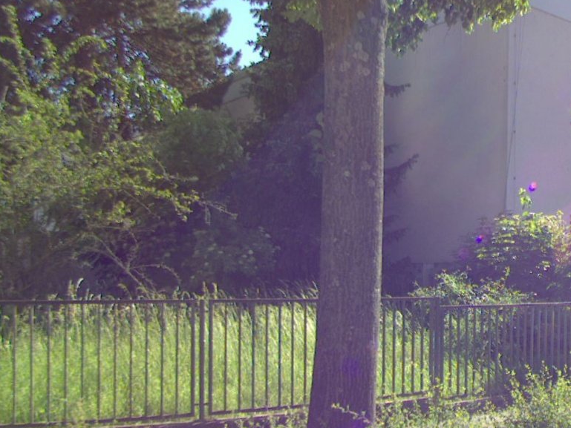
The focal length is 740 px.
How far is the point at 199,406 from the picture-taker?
22.5 ft

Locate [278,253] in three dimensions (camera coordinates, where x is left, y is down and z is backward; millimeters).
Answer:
(90, 719, -14201)

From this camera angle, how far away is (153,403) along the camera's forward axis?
696 cm

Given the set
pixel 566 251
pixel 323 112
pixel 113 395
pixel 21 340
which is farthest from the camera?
pixel 566 251

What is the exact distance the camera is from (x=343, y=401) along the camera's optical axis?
22.9 feet

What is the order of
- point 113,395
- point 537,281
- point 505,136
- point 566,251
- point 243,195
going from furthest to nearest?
point 505,136 > point 243,195 > point 537,281 > point 566,251 > point 113,395

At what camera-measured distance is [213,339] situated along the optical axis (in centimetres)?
668

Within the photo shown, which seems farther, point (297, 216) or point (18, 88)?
point (297, 216)

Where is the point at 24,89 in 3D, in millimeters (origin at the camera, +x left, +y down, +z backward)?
(2452, -1123, -7807)

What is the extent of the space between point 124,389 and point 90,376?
1.19ft

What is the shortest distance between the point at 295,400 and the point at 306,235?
7420 mm

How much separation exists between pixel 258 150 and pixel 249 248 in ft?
9.72

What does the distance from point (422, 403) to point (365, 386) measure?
0.69m

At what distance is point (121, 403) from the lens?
695cm

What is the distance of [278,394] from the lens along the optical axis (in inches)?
297

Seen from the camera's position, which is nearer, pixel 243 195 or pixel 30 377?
pixel 30 377

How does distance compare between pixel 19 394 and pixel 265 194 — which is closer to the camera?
pixel 19 394

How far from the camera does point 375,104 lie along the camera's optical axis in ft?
11.4

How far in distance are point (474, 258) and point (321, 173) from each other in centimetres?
330

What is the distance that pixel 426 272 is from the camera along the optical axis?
16.9 metres

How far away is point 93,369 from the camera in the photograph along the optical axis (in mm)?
7443

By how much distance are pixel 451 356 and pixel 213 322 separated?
281 centimetres

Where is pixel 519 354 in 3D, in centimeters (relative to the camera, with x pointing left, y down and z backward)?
(-298, 172, -901)
